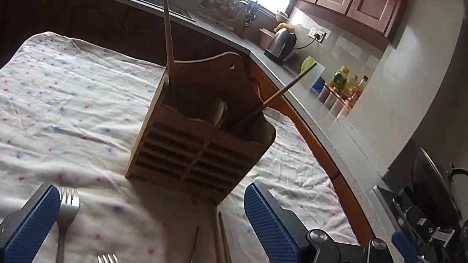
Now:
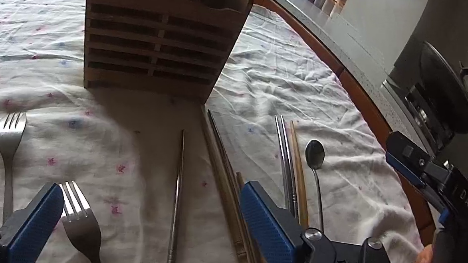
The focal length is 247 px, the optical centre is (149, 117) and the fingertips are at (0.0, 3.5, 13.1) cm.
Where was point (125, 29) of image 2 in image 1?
[174, 145]
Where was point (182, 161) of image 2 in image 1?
[195, 251]
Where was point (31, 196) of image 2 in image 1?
[80, 261]
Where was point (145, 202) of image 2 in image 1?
out of view
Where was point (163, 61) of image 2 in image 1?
[195, 172]
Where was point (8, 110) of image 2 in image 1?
[60, 183]
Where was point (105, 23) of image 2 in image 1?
[159, 136]
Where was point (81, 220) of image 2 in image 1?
out of view
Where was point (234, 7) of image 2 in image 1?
[259, 140]
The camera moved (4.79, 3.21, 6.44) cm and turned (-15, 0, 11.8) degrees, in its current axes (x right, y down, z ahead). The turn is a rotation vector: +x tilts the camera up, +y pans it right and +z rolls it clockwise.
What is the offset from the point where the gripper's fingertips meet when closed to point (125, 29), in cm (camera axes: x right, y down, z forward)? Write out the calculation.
In image 1: (174, 145)
Lens distortion: small
With the camera's turn undone = (174, 145) rotated by (15, 0, -11.8) degrees = (173, 75)
Parallax in x = 173 - 125 = 48 px
Pixels from centre = 173 - 149 = 24 px
Depth = (focal length * move right - pixels from centre * move ahead) / parallax = (247 * 4.79 - 24 * 6.44) / 48 = (1183.13 - 154.56) / 48 = 1028.57 / 48 = 21.4 cm
Right of the camera: about -2.1 cm
Down from the camera: about -8.0 cm
From the fingertips = (right, down, depth) - fingertips = (-2.1, -8.0, 21.4) - (0.0, 3.5, 13.1) = (-2.1, -11.5, 8.3) cm
Between the fingers? no
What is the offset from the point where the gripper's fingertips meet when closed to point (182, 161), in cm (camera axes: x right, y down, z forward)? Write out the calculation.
In image 1: (195, 251)
Lens distortion: too large to triangulate
Estimated depth: about 21.8 cm
Right of the camera = (x - centre x) * depth / focal length = (182 - 149) * 21.8 / 247 = 2.9 cm
Down from the camera = (y - centre y) * depth / focal length = (161 - 117) * 21.8 / 247 = 3.9 cm
From the fingertips = (right, down, depth) - fingertips = (2.9, 3.9, 21.8) - (0.0, 3.5, 13.1) = (2.9, 0.4, 8.7) cm
Between the fingers? no
